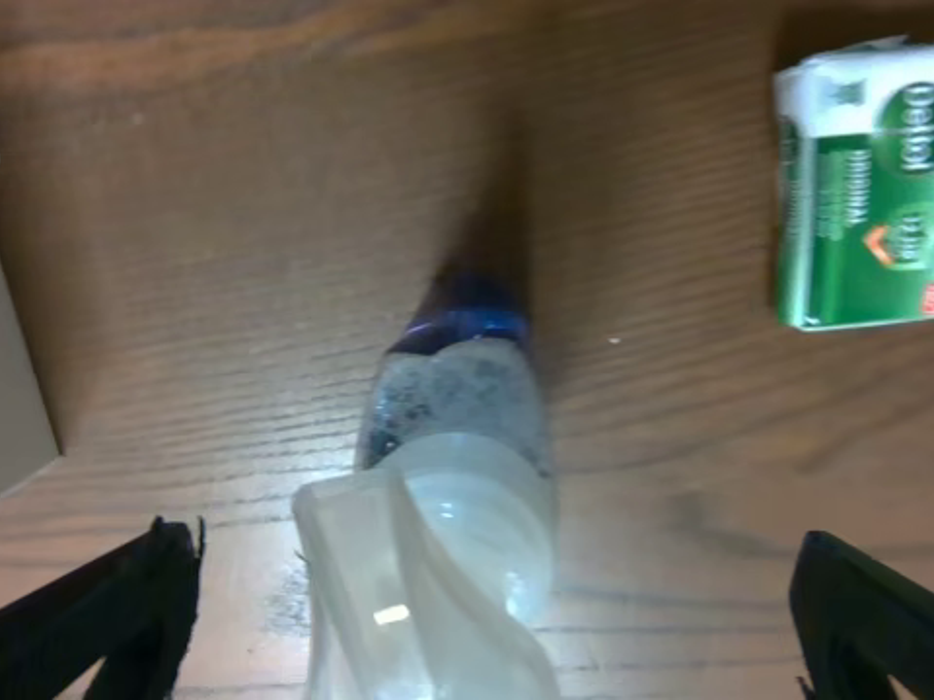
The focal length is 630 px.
From the fingertips, the distance to the green Dettol soap pack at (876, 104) comes to 186 millimeters.
